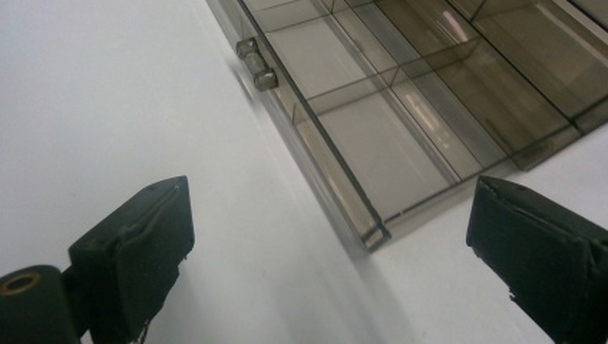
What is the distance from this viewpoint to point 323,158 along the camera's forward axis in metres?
0.17

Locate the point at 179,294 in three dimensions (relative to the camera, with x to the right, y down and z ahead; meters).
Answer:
(-0.053, 0.052, 0.132)

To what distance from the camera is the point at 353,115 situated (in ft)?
0.60

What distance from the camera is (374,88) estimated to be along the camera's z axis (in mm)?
194

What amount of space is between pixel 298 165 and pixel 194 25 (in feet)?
0.39

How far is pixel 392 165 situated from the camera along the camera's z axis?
0.563ft

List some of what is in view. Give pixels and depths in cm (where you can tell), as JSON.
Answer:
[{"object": "white sheet", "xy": [108, 93], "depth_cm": 16.9}, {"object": "smoky transparent plastic organiser box", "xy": [402, 108]}]

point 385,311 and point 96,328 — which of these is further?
point 385,311

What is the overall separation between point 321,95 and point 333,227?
80 millimetres

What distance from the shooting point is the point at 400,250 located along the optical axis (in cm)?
15.2

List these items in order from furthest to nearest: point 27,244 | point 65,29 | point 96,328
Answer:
point 65,29 > point 27,244 > point 96,328

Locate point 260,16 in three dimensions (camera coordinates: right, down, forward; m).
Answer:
(-0.029, -0.103, 0.206)

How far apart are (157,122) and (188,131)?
0.02 metres

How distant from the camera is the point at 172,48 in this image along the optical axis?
0.19 m

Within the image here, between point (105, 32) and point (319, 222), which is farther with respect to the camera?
point (105, 32)

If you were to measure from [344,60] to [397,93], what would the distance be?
0.04m

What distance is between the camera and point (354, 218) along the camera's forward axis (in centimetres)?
15.6

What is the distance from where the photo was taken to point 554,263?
64 mm
